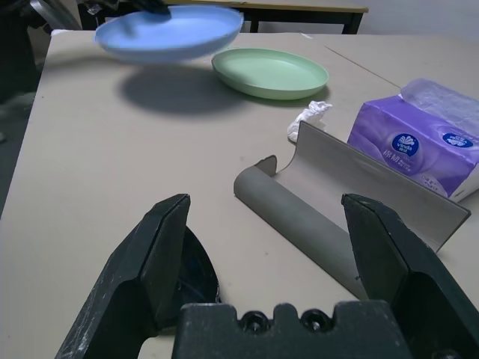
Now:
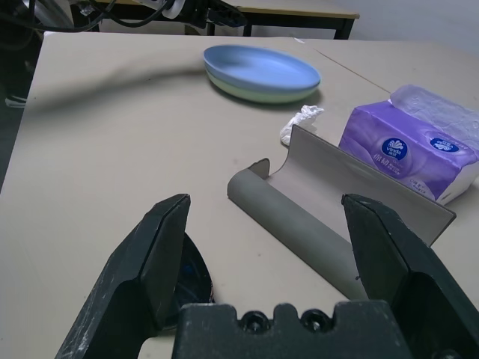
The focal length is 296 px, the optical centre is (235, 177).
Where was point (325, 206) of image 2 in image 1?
[334, 203]
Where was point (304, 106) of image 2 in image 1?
[312, 102]
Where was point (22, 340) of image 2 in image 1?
[29, 339]
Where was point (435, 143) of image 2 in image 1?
[447, 139]
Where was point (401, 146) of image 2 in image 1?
[412, 142]
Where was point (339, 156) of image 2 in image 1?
[348, 153]
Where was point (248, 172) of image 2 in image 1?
[254, 169]
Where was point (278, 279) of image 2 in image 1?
[286, 278]
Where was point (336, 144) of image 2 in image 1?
[345, 140]
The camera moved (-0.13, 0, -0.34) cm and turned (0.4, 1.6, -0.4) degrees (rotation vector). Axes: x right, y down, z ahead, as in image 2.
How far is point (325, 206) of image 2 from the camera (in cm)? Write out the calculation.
Match in image 1: (334, 203)
Lens distortion: small
With the camera's turn undone = (334, 203) rotated by (-0.4, -1.6, 0.4) degrees = (325, 206)
Parallax in x = 325 - 325 = 0 px, too small to triangulate
Depth ≈ 27.6 cm
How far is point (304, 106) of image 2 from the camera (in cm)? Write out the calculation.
Match in image 1: (312, 102)
Lens distortion: small
With the camera's turn undone = (312, 102) rotated by (-0.4, -1.6, 0.4) degrees = (304, 105)
Parallax in y = 105 - 106 = -1 px, too small to triangulate
Depth ≈ 34.5 cm
